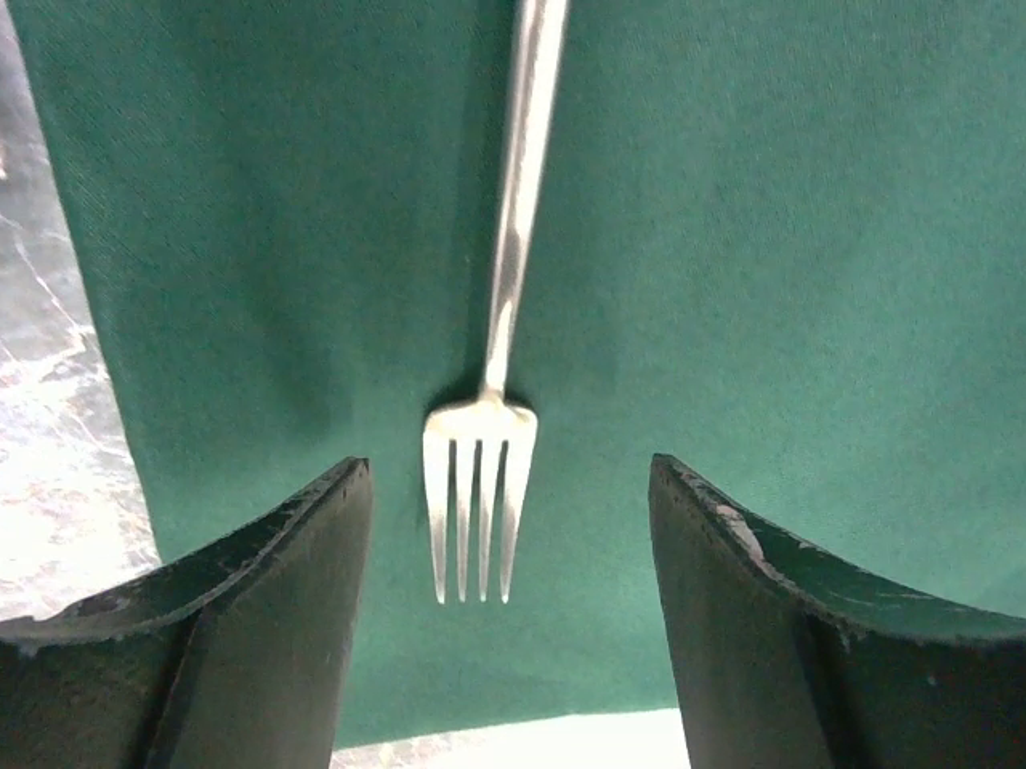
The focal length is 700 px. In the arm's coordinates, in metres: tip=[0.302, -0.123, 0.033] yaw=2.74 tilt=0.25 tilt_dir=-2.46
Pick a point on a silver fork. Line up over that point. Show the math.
Silver fork: pixel (489, 423)
Spot straight below the gripper: (500, 425)
Error right in the image ≈ -0.002 m
Error up in the image ≈ 0.000 m
Image right, in the arm's axes = (cos(yaw), sin(yaw)) = (cos(2.74), sin(2.74)) = (-0.920, 0.391)
Image up, in the arm's axes = (-sin(yaw), cos(yaw)) = (-0.391, -0.920)
Move = error right × image right + error up × image up = -0.002 × (-0.920, 0.391) + 0.000 × (-0.391, -0.920) = (0.002, -0.001) m
Target = tip + move = (0.302, -0.123) + (0.002, -0.001) = (0.304, -0.124) m
Distance to move = √(0.002² + (-0.001)²) = 0.002 m
Already lined up (within 0.02 m)? 0.002 < 0.02, so yes
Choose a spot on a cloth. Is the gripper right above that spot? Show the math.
Cloth: pixel (863, 220)
Spot straight below the gripper: (500, 425)
Error right in the image ≈ 0.076 m
Error up in the image ≈ 0.045 m
Image right, in the arm's axes = (cos(yaw), sin(yaw)) = (cos(2.74), sin(2.74)) = (-0.920, 0.391)
Image up, in the arm's axes = (-sin(yaw), cos(yaw)) = (-0.391, -0.920)
Move = error right × image right + error up × image up = 0.076 × (-0.920, 0.391) + 0.045 × (-0.391, -0.920) = (-0.088, -0.012) m
Target = tip + move = (0.302, -0.123) + (-0.088, -0.012) = (0.214, -0.135) m
Distance to move = √((-0.088)² + (-0.012)²) = 0.089 m
Lined up (within 0.02 m)? 0.089 ≥ 0.02, so no
